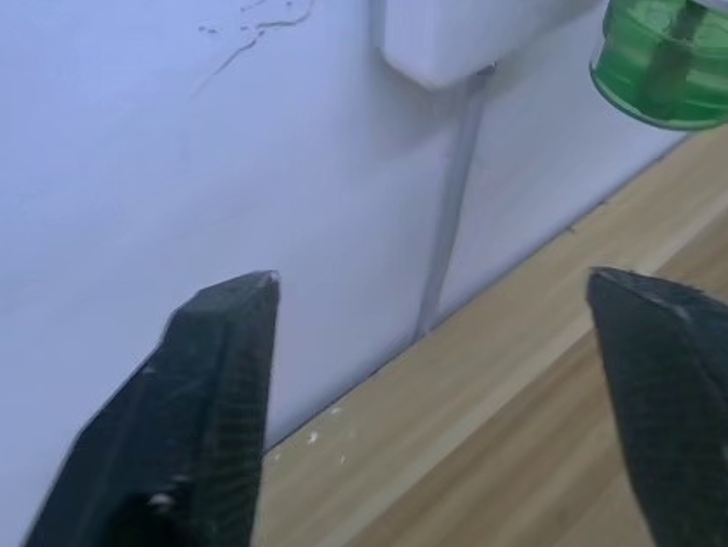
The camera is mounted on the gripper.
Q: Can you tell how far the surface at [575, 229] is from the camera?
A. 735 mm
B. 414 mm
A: B
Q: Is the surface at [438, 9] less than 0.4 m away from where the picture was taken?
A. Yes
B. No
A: A
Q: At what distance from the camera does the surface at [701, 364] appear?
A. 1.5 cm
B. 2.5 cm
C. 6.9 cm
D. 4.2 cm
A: C
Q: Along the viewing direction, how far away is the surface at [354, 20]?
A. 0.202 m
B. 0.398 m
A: A
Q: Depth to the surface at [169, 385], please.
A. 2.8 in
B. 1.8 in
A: A
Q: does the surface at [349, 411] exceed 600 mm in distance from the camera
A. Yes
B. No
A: B
